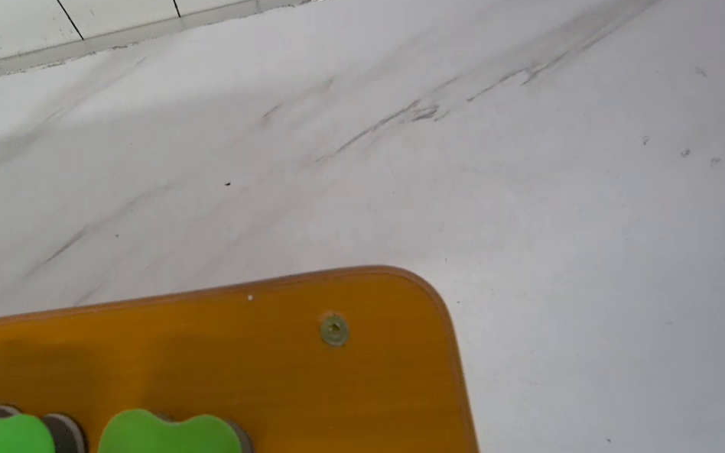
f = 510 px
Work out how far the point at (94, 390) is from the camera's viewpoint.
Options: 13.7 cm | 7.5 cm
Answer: 13.7 cm
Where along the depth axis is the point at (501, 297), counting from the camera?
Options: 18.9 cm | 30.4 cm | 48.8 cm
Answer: 30.4 cm
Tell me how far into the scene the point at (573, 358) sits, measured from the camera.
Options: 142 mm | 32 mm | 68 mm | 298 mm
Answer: 298 mm
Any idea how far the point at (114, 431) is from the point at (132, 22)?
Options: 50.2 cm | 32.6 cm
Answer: 32.6 cm
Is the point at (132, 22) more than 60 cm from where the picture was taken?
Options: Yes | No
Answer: No
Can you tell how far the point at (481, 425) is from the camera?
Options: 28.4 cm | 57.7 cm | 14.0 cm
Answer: 28.4 cm
